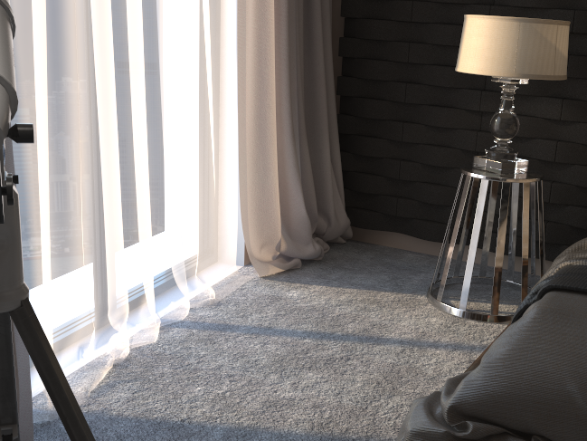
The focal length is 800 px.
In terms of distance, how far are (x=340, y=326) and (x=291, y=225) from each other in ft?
2.68

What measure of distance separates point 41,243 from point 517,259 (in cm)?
250

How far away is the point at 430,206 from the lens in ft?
13.6

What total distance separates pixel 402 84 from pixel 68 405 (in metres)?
3.10

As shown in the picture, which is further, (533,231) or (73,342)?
(533,231)

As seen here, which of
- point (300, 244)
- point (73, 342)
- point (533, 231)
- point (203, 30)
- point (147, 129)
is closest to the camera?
point (73, 342)

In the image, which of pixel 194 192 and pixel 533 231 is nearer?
pixel 194 192

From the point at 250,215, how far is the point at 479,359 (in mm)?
1684

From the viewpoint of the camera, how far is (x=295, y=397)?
2580 mm

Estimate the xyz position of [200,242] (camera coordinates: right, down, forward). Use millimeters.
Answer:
(-390, 94, 3414)

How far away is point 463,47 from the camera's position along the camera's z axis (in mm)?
3245

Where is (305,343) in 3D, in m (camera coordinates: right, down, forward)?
(0.05, 0.47, 3.01)

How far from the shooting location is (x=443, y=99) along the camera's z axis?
13.1ft

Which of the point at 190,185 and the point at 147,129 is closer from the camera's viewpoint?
the point at 147,129

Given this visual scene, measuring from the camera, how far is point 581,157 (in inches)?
145

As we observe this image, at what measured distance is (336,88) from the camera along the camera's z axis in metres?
4.26

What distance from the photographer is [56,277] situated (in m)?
2.55

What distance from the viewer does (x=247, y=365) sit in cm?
281

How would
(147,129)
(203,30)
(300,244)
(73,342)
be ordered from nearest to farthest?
(73,342) → (147,129) → (203,30) → (300,244)

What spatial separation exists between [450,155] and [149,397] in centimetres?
212

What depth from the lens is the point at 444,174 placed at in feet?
13.4

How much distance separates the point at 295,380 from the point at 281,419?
280 mm

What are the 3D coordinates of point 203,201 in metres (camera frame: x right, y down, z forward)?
(-0.37, -0.08, 3.36)
